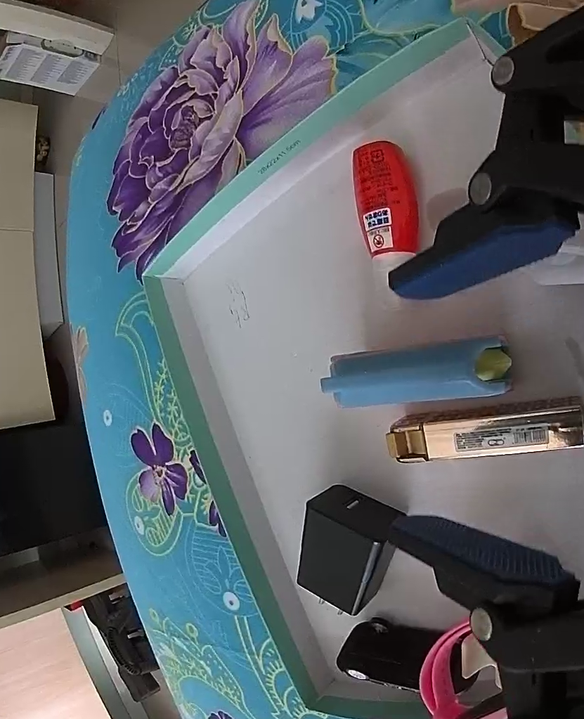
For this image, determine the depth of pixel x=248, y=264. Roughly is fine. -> About 0.24 m.
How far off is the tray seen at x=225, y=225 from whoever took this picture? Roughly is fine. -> Maybe 0.24 m.
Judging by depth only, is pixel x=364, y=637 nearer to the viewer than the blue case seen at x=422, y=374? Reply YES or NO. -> NO
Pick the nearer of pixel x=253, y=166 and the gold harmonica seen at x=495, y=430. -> The gold harmonica seen at x=495, y=430 is closer.
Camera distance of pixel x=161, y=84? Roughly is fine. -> Looks like 0.29 m.
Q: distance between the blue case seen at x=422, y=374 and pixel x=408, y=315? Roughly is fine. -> 0.05 m or so.
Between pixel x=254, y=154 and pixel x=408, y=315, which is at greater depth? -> That's pixel x=254, y=154.
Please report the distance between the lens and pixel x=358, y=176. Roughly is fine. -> 0.18 m or so.
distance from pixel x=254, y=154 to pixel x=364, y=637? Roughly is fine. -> Roughly 0.28 m.
